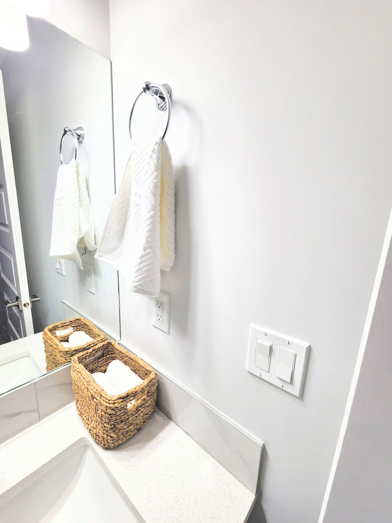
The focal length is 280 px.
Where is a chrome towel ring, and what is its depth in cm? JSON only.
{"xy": [159, 102], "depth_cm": 61.5}
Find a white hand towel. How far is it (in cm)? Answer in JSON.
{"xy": [142, 219], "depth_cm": 58.7}
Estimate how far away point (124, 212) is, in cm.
64.1
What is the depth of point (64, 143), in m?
0.768
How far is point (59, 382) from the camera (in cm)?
75.9
